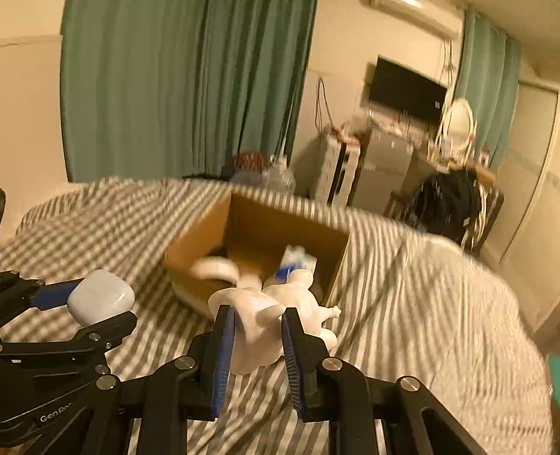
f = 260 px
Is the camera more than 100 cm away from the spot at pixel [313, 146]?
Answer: Yes
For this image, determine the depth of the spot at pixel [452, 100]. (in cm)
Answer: 190.4 cm
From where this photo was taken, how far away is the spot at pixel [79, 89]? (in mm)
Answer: 694 mm
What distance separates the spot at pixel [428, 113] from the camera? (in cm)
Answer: 197.9 cm
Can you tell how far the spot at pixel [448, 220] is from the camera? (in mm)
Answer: 1251 mm
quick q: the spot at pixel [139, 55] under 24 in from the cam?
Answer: No
